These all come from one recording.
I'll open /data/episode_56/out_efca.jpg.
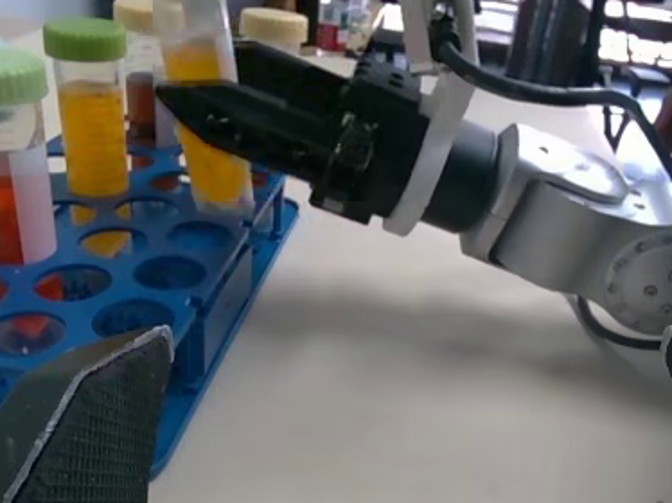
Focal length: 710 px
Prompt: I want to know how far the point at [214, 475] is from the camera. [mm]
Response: 243

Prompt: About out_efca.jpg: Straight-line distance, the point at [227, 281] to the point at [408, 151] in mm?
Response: 89

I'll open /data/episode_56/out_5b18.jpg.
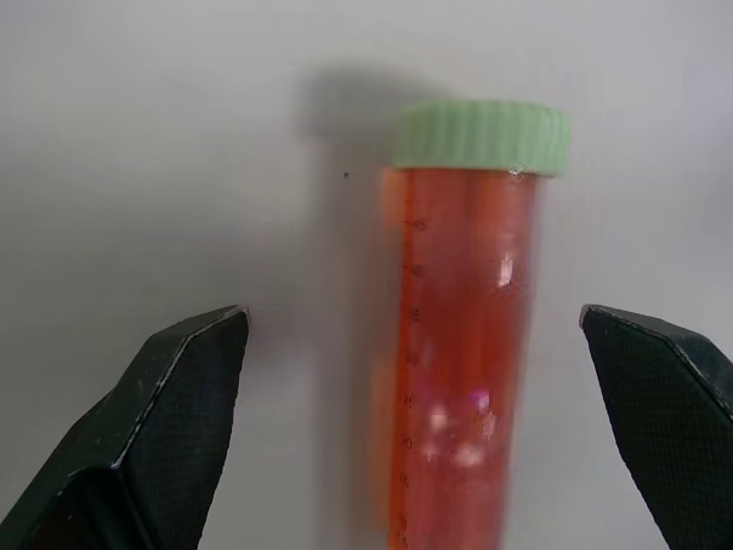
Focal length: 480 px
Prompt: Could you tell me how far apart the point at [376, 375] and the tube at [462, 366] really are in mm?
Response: 27

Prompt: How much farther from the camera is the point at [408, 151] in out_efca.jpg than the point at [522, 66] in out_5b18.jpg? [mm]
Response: 173

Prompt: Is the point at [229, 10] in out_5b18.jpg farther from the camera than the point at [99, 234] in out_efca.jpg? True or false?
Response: False.

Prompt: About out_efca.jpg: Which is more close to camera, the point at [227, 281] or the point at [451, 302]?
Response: point at [227, 281]

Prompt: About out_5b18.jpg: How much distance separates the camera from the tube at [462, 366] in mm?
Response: 101

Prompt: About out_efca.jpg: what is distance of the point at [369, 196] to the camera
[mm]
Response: 300

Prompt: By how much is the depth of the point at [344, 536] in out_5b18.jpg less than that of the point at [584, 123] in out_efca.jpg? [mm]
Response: 573

